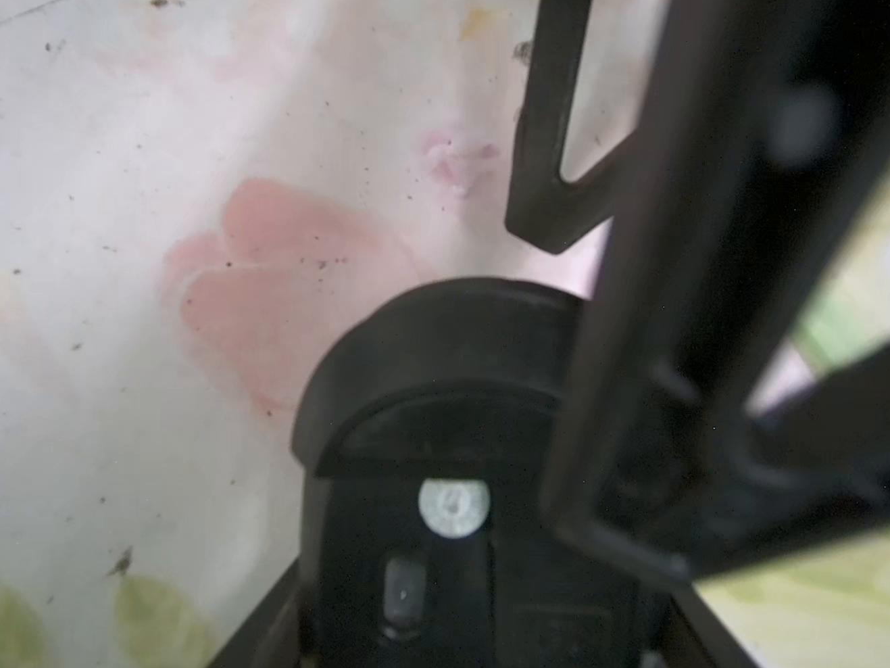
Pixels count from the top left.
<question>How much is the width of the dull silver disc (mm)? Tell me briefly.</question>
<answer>The estimated width of the dull silver disc is 10 millimetres.</answer>
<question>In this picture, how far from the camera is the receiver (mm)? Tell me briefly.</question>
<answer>In this image, the depth of the receiver is roughly 66 millimetres.</answer>
